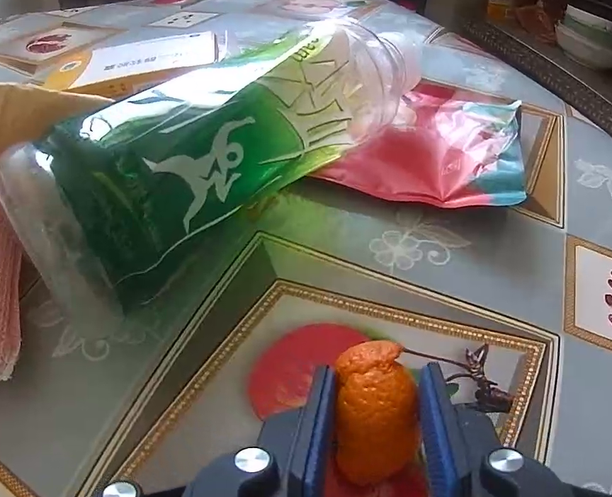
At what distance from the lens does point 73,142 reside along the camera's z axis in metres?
0.109

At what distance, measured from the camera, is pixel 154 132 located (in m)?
0.124

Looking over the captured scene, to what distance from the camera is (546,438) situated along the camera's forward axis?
0.395 feet

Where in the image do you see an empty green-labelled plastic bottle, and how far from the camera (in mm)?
(201, 167), 133 mm

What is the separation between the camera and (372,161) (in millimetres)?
215

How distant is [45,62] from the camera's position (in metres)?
0.322

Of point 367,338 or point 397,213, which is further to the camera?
point 397,213

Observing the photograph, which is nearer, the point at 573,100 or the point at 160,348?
the point at 160,348

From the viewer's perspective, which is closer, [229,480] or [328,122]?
[229,480]

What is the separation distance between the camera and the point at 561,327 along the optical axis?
0.153 metres

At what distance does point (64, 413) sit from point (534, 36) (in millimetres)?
1066

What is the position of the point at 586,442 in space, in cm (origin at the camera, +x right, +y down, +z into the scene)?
(9.6, 6.8, 11.8)

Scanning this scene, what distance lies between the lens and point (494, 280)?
0.556 ft

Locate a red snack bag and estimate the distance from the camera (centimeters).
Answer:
[435,153], 22.5 centimeters

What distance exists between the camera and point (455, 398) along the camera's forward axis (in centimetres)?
13.3

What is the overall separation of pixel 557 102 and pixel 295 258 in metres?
0.263

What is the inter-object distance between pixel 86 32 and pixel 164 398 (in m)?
0.424

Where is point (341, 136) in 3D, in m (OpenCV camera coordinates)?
(0.014, -0.047, 0.180)

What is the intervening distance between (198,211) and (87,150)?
0.042 m
